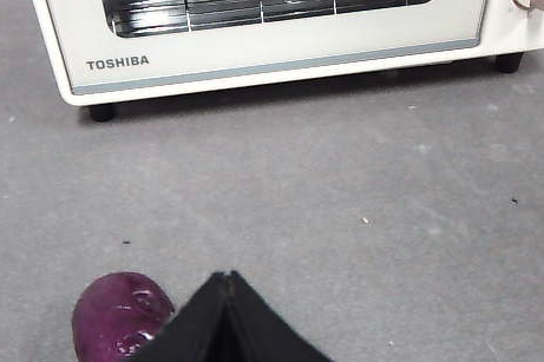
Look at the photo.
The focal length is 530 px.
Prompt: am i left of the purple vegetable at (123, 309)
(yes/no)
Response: no

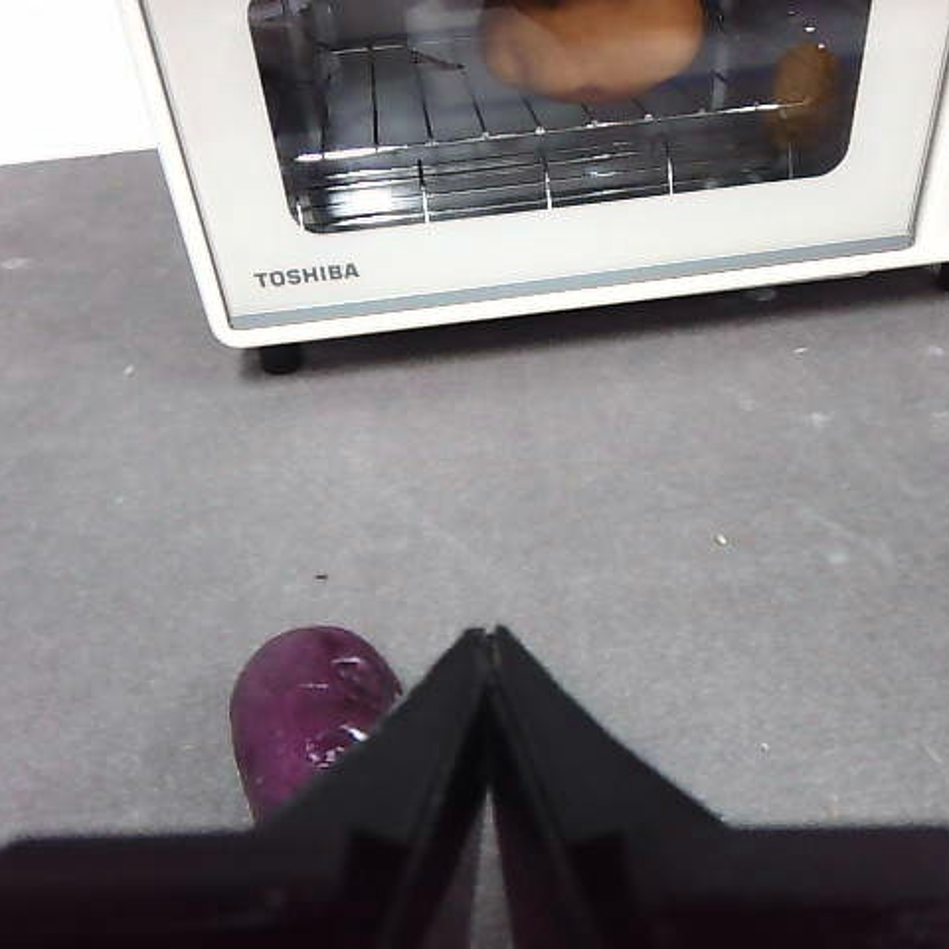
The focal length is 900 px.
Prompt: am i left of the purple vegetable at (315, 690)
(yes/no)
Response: no

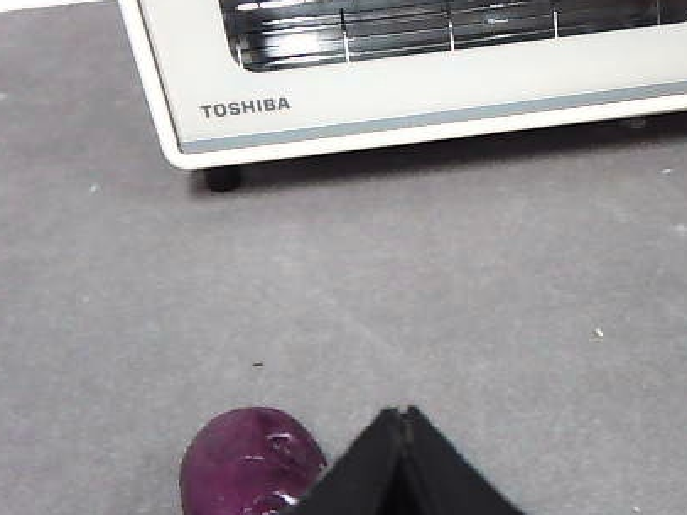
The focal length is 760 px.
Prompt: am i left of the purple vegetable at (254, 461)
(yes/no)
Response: no

